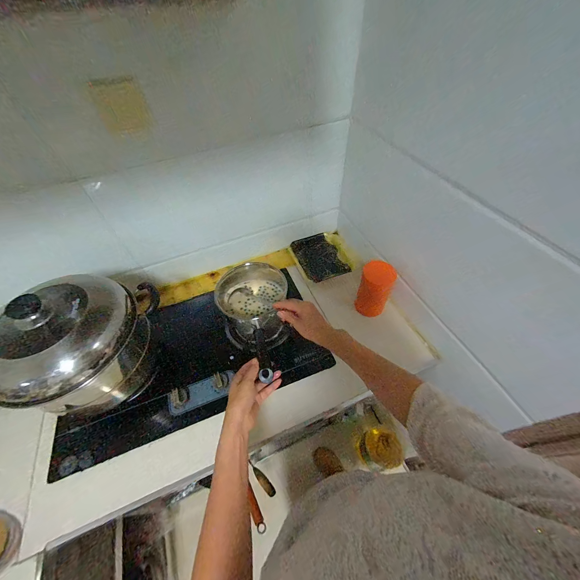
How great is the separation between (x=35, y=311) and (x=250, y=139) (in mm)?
701

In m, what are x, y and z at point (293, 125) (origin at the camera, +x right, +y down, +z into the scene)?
(0.011, -0.497, 0.769)

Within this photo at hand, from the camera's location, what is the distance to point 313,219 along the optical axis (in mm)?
953

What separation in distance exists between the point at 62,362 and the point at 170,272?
0.41 meters

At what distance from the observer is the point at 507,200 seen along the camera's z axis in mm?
405

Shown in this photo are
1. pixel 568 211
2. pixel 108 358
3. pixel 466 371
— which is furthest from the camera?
pixel 466 371

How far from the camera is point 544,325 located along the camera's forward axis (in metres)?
0.45

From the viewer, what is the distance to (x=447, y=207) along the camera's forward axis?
0.53 m

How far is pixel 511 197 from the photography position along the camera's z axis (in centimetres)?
39.5

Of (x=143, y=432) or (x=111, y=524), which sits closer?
(x=143, y=432)

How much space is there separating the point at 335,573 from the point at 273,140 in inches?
36.74

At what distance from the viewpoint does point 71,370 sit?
500 mm

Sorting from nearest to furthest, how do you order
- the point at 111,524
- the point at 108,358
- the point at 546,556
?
the point at 546,556 → the point at 108,358 → the point at 111,524

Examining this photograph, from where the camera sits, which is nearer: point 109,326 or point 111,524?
point 109,326

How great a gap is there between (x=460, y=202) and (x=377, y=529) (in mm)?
535

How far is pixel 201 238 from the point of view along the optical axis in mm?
892

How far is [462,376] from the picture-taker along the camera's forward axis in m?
0.64

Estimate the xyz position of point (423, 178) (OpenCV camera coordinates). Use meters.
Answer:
(0.295, -0.246, 0.560)

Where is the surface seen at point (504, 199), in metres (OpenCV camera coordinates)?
(0.345, -0.146, 0.408)

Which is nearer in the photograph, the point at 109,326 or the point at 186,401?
the point at 109,326

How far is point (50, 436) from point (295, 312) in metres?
0.69

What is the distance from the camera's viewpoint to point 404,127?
55.1 cm

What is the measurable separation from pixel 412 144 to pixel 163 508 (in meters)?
1.51
